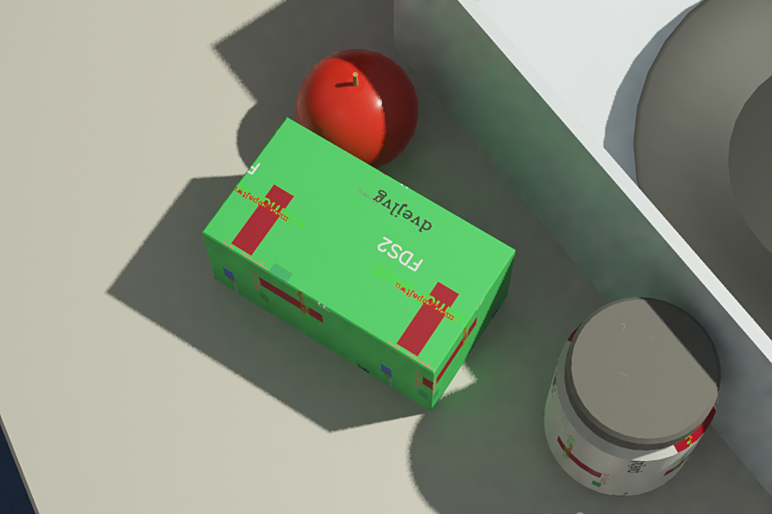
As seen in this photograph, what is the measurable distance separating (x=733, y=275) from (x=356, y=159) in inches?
7.94

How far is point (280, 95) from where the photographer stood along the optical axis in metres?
0.879

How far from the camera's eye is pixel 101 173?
863mm

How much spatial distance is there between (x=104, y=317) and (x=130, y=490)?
0.304 ft

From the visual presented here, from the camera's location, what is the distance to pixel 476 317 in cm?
77.8

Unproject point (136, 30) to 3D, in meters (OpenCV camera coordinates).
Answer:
(-0.138, -0.125, 0.895)

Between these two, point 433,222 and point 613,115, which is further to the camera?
point 613,115

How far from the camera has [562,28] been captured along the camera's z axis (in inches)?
35.03

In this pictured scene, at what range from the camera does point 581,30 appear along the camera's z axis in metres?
0.889

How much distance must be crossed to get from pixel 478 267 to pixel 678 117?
6.23 inches

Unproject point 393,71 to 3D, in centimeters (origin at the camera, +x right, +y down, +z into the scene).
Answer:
(0.4, -9.5, 82.5)

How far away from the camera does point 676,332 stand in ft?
2.387

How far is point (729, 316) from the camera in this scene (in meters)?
0.706

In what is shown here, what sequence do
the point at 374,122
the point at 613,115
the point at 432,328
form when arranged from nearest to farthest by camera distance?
the point at 432,328, the point at 374,122, the point at 613,115

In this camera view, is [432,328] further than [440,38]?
No

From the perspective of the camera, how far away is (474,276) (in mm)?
770

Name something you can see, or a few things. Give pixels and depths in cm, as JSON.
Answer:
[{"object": "jar", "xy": [631, 396], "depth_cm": 71.7}]

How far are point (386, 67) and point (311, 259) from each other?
0.382 ft
